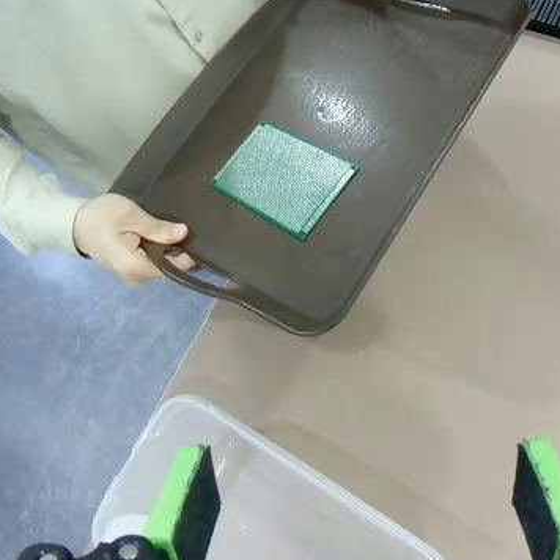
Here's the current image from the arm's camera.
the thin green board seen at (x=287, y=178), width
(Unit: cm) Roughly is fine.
8 centimeters.

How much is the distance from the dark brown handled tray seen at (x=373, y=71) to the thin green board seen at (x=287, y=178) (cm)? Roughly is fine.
14 centimeters.

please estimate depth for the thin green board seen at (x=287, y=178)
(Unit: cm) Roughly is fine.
51 centimeters.

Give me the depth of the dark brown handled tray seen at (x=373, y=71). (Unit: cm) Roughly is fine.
53 centimeters.

